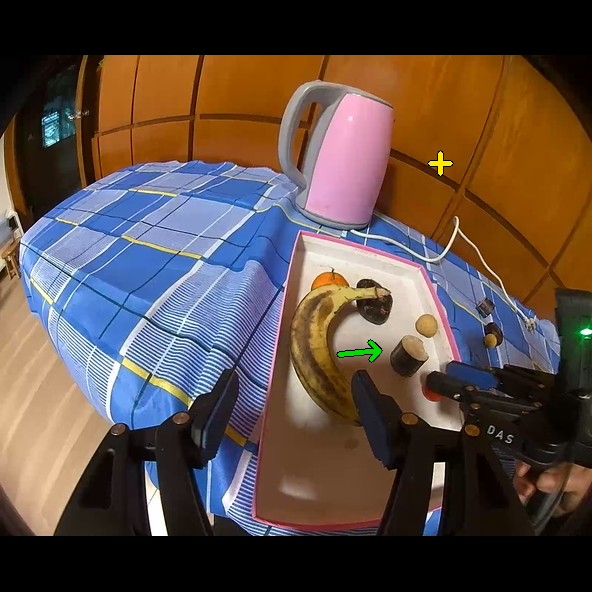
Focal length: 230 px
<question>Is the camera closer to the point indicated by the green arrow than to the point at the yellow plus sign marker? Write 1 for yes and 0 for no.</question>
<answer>1</answer>
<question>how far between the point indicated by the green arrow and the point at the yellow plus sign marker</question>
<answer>About 46.1 centimeters.</answer>
